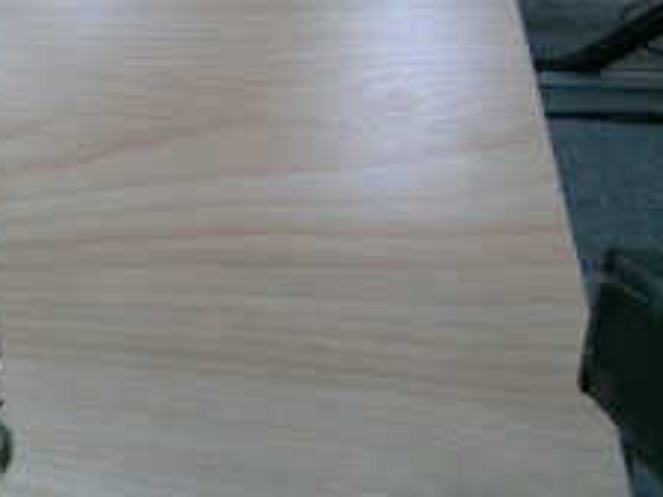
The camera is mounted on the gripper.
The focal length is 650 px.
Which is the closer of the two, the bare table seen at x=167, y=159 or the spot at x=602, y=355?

The spot at x=602, y=355, it seems.

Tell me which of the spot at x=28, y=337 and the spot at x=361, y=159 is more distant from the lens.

Looks like the spot at x=361, y=159.

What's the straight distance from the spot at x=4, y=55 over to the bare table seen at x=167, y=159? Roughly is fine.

They're about 9 cm apart.

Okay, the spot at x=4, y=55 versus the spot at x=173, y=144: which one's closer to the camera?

The spot at x=173, y=144, it seems.

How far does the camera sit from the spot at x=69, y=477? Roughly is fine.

Close to 12 cm.

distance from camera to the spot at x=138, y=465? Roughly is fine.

Roughly 12 cm from the viewpoint.

